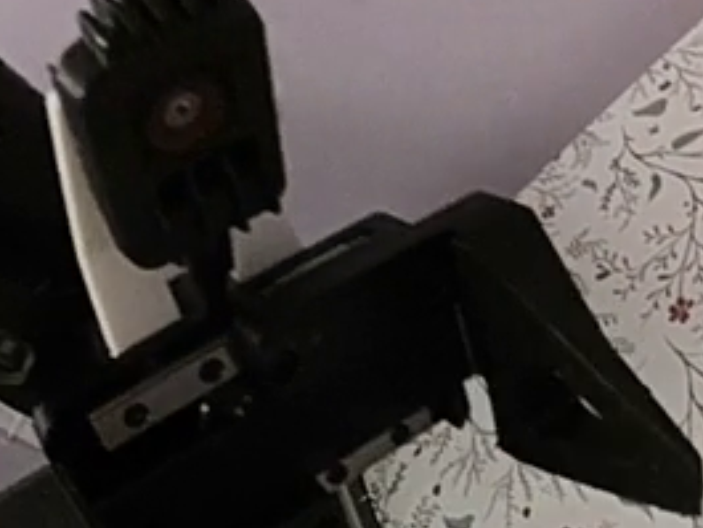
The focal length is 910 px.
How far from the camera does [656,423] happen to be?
163 millimetres

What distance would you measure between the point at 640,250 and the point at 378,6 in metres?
0.28

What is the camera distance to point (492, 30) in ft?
2.36

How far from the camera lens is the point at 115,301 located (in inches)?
7.88

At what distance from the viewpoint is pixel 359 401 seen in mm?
217

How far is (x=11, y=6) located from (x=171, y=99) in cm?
55.1

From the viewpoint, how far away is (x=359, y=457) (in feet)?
0.74

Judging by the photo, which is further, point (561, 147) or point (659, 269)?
point (561, 147)

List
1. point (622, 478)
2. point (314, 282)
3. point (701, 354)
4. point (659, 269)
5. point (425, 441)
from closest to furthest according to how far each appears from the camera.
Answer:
1. point (622, 478)
2. point (314, 282)
3. point (701, 354)
4. point (659, 269)
5. point (425, 441)

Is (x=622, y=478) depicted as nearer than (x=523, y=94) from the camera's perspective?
Yes

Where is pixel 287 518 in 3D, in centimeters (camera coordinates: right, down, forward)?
(-1.6, 5.9, 20.8)

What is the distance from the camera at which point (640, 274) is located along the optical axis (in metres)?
0.57

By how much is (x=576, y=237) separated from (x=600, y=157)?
0.257ft

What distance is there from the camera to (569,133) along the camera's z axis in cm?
76.1

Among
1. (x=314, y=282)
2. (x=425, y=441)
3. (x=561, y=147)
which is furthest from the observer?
(x=561, y=147)

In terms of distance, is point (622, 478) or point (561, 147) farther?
point (561, 147)

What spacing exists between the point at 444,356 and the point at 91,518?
9.7 centimetres

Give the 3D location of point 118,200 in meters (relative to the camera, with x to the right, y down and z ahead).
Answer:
(-0.042, -0.012, 0.161)

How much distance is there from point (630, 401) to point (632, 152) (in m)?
0.52

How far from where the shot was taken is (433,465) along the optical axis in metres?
0.60

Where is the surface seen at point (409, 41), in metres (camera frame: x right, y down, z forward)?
(0.043, -0.178, 0.709)

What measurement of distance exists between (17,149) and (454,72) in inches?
21.18

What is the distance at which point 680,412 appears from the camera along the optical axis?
47.6 centimetres
